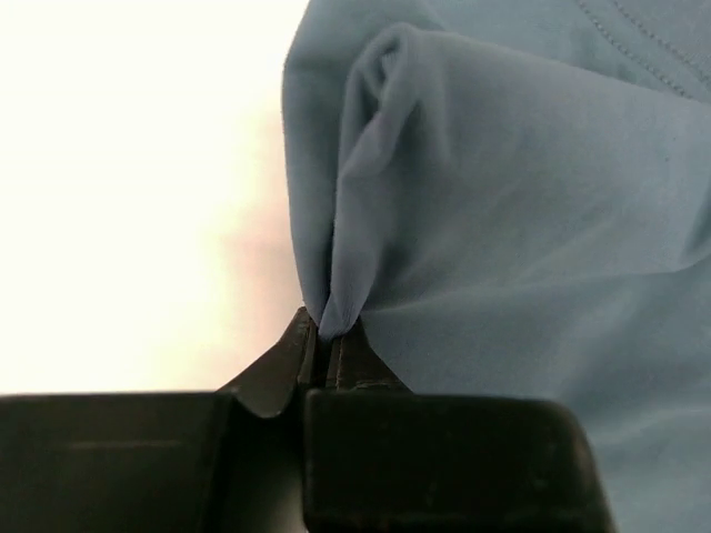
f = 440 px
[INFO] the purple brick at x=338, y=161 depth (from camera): Can't see any purple brick.
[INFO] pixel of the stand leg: No stand leg in view.
